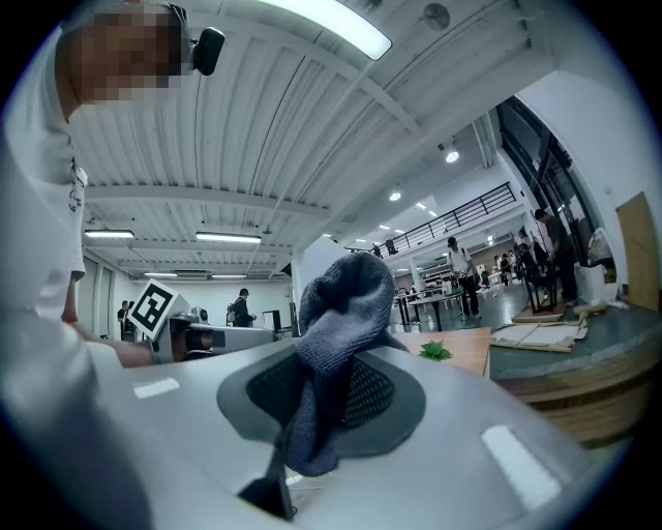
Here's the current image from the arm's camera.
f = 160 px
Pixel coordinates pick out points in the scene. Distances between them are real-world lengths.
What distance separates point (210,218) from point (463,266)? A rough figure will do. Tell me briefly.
Just about 5.1 metres.
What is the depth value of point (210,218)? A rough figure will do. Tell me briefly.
Close to 2.4 metres.
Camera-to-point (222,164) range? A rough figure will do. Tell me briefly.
About 1.5 metres from the camera.
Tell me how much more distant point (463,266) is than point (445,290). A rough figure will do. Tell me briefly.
Point (463,266) is 0.6 metres farther back.
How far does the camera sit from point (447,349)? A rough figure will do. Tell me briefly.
I'd estimate 0.9 metres.
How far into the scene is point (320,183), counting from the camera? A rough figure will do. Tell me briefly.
2.2 metres from the camera.
